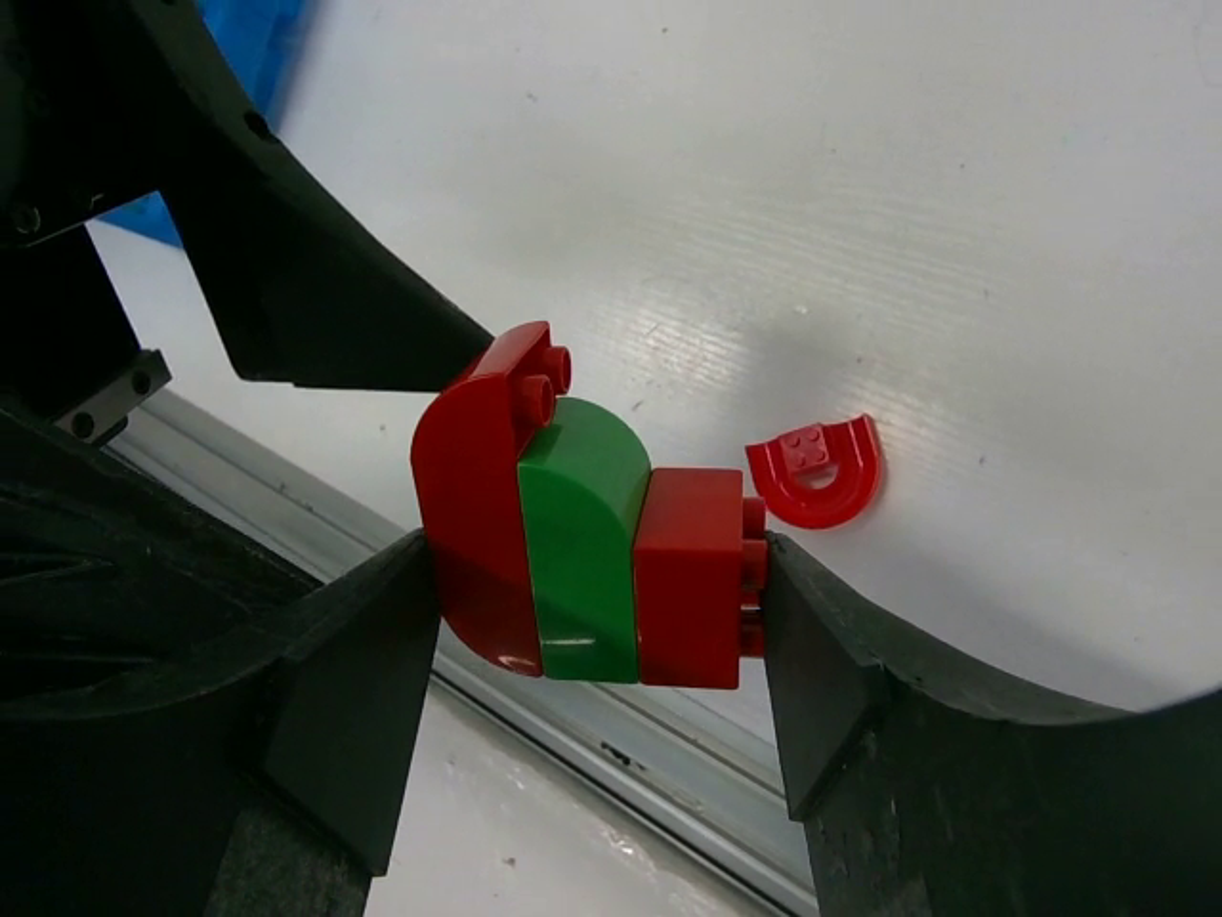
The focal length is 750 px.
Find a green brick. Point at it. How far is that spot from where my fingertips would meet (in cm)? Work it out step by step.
Where the fingertips would meet: at (598, 549), depth ~ 14.9 cm
Green brick: at (583, 469), depth ~ 12.9 cm
Ahead = object depth - fingertip depth = 12.9 - 14.9 = -2.0 cm
Right of the fingertips ~ -0.2 cm
Down from the fingertips ~ -1.6 cm
Distance = sqrt(ahead**2 + right**2 + down**2) = sqrt((-2.0)**2 + (-0.2)**2 + (-1.6)**2) = 2.6 cm
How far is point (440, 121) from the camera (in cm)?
41.8
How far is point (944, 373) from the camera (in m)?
0.28
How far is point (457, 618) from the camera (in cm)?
14.2
